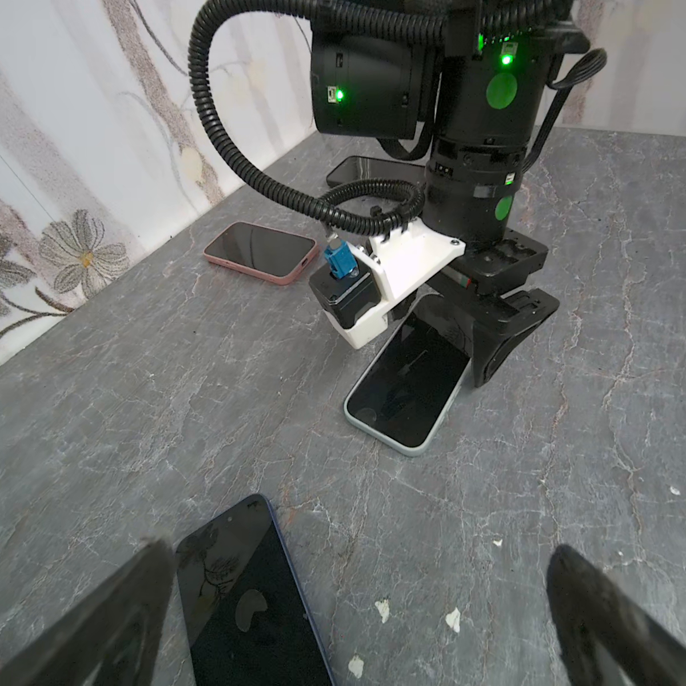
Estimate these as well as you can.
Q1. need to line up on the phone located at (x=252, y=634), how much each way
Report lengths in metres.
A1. left 0.059 m; down 0.160 m

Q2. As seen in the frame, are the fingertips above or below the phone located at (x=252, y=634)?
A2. above

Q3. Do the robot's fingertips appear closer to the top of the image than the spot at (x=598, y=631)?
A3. yes

